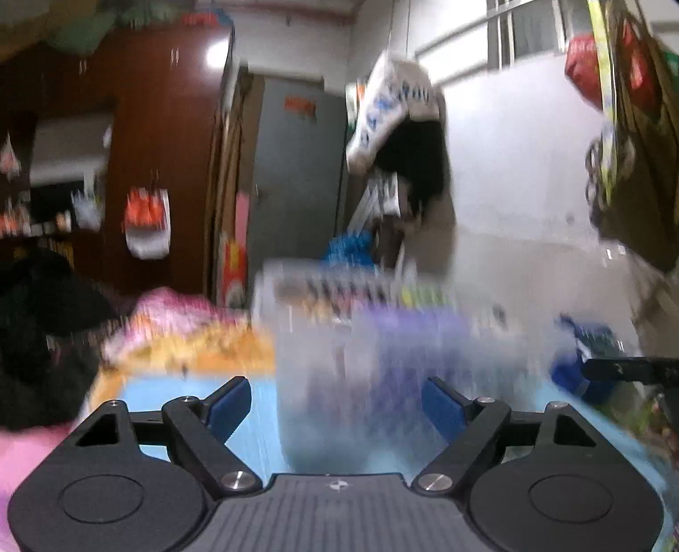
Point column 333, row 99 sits 2.6 metres from the camera.
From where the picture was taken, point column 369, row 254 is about 1.9 metres away.
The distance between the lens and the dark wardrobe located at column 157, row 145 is 1.9 metres.
